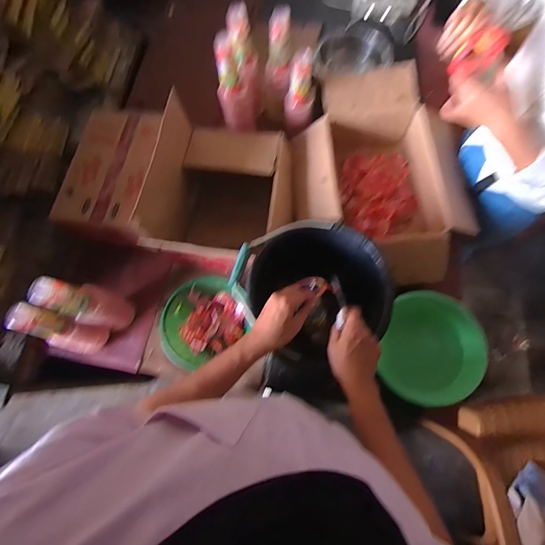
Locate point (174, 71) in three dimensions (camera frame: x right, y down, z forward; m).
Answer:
(-0.336, -0.689, 1.057)

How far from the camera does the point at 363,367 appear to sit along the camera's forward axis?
0.48 meters

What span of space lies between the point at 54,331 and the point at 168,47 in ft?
3.29

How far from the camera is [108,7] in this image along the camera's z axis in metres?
0.99

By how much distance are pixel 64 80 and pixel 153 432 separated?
98.7cm

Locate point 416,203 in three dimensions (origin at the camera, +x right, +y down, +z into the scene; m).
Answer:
(0.392, -0.188, 0.841)

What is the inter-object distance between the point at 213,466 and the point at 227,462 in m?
0.01

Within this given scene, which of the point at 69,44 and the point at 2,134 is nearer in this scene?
the point at 2,134

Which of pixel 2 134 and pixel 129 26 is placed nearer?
pixel 2 134

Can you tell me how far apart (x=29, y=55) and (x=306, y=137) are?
0.72 metres

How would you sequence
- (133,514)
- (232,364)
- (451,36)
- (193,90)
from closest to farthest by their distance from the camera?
(133,514), (232,364), (451,36), (193,90)

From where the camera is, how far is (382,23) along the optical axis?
1016 mm

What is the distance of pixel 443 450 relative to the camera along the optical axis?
1.27 m

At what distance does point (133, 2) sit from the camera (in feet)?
3.43

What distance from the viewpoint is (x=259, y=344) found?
18.70 inches

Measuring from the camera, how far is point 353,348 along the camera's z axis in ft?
1.60

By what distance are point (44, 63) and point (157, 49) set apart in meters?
0.39

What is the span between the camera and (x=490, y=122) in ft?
1.74

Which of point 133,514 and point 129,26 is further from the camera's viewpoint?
point 129,26

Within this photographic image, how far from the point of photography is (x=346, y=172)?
2.832 feet

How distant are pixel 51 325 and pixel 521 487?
1381mm

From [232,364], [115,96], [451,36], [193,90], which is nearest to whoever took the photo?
[232,364]

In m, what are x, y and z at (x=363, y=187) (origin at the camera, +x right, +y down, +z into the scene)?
(0.247, -0.231, 0.835)
